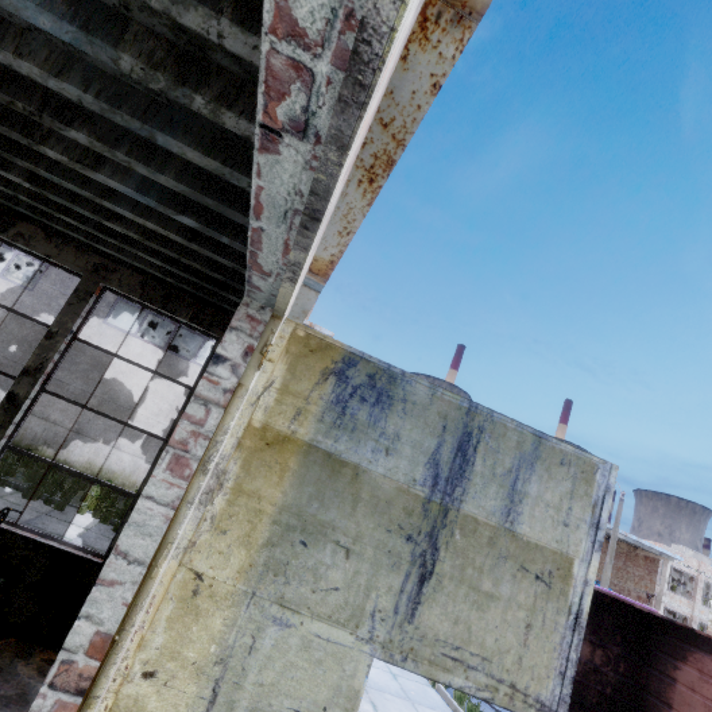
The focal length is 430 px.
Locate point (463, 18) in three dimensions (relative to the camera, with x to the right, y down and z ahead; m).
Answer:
(0.45, -1.43, 1.82)

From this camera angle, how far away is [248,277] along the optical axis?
106 inches

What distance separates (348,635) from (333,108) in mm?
2849

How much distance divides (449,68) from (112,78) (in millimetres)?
2053

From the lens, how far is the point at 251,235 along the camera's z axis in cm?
213

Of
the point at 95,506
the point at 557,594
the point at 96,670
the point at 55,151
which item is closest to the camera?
the point at 96,670

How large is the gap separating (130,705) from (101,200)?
398 centimetres

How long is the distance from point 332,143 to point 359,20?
37 cm

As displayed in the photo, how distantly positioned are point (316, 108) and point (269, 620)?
2.74m

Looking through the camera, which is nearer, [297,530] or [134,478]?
[297,530]

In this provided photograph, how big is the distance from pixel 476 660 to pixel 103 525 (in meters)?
10.6

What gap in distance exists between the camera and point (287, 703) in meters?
2.55

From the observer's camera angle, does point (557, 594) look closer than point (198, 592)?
No

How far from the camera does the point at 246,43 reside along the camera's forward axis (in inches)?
72.8

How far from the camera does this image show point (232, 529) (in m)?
2.70

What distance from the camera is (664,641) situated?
10.8m

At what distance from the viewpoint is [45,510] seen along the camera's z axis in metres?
9.76

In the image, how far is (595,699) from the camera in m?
10.9

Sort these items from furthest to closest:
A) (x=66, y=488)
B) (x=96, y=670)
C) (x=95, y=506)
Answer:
(x=66, y=488) > (x=95, y=506) > (x=96, y=670)

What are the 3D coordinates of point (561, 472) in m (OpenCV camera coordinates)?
(1.50, 0.85, 3.20)

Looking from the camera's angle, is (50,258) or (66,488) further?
(66,488)

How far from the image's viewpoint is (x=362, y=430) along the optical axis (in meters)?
2.98

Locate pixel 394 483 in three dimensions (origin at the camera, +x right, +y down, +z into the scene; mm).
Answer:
(255, 867, 2949)
